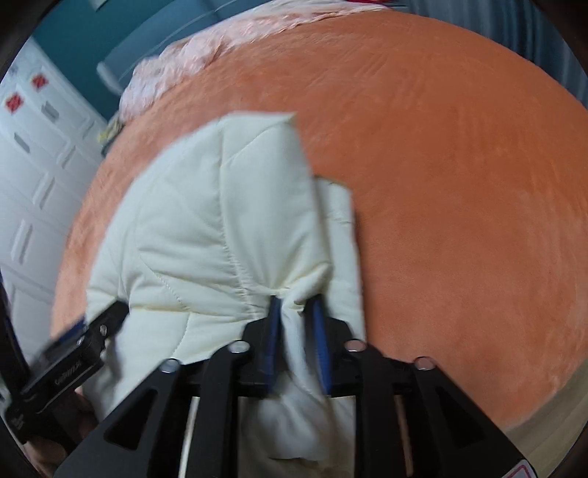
From the lens, the surface at (331, 276) is about 11.8 centimetres away.
The distance between the camera and the surface at (285, 285) comes out to 11.2 centimetres.
From the camera's viewpoint, the farther of the surface at (329, 221) and the surface at (366, 193) is the surface at (366, 193).
The estimated distance from the surface at (178, 208) to the surface at (263, 286) is 6.8 centimetres.
By my estimate, the surface at (490, 224) is 12.6 centimetres from the camera.
The estimated depth of the surface at (263, 286) from the camera is 11.3 centimetres.
Between the surface at (329, 221) and the surface at (331, 276), the distance is 3.4 centimetres.
